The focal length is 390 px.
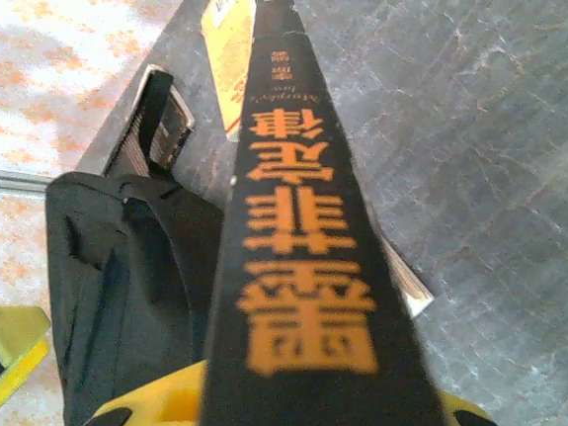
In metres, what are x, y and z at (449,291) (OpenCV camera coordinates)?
(0.114, 0.054, 0.262)

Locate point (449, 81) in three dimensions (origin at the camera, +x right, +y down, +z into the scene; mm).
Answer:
(119, -94, 274)

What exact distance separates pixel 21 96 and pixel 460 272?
71.9cm

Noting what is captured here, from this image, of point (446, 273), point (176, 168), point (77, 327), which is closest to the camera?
point (446, 273)

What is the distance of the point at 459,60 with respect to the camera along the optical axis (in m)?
0.270

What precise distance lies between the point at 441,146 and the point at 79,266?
373mm

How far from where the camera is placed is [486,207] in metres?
0.250

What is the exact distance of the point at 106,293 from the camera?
37.7 centimetres

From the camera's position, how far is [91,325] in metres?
0.380

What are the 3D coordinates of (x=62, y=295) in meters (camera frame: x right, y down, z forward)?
(-0.248, 0.092, 0.433)

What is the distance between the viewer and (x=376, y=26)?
0.322 metres

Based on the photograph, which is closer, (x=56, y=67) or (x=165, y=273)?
(x=165, y=273)

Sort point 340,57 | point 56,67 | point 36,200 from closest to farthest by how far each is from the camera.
point 340,57
point 56,67
point 36,200

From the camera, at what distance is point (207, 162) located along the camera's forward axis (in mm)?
479

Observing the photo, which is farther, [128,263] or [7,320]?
[128,263]

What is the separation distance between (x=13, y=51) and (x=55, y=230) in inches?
12.07

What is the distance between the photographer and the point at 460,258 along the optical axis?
0.259 m

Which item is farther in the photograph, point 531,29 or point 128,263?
point 128,263

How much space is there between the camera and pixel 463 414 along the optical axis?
0.201 ft

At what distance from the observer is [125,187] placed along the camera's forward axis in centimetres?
38.8

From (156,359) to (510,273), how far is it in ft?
0.928

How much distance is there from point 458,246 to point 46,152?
31.85 inches

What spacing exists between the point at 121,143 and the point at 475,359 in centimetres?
57.4
